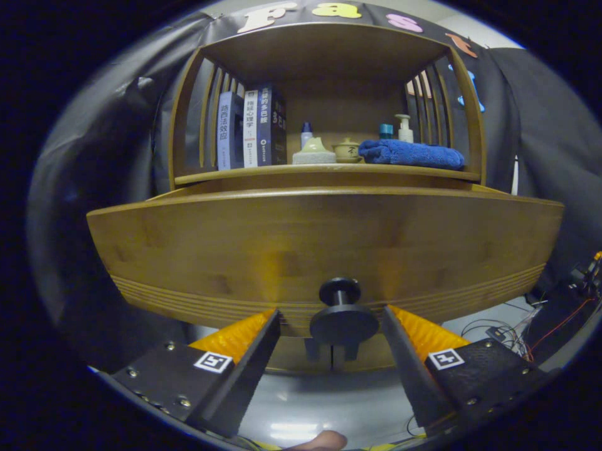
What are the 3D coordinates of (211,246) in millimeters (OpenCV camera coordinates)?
(-62, 16, 132)

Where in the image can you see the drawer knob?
(343,316)

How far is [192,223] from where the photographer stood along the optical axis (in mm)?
128

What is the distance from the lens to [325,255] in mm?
125

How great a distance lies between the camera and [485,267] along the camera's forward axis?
0.389 feet

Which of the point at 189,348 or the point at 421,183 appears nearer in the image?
the point at 189,348

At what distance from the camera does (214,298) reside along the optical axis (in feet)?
0.487

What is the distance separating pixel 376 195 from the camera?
0.359 feet

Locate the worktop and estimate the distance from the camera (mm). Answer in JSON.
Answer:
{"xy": [327, 170], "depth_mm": 284}

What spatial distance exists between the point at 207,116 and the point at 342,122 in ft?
1.337

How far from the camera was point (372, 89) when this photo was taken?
1.683ft

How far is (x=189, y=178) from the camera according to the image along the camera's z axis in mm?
305

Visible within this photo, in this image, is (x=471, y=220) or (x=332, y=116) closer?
(x=471, y=220)

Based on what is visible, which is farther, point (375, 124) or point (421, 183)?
point (375, 124)

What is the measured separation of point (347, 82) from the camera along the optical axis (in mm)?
512

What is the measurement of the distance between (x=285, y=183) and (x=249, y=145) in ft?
0.770

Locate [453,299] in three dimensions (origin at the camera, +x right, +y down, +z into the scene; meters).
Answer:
(0.130, 0.074, 0.130)

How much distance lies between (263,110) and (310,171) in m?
0.292

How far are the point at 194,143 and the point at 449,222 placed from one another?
0.745 m
